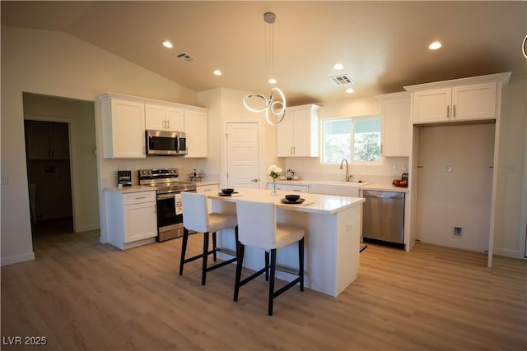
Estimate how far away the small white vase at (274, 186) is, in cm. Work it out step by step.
Edge pixels: (274, 177), (274, 195)
Physical span ~ 22.7 cm
Span in the image = 195 - 177 = 18 px
Focal length ~ 280 px
Distance from the camera = focal length * physical span / span in the image = 280 * 22.7 / 18 = 353.1 cm
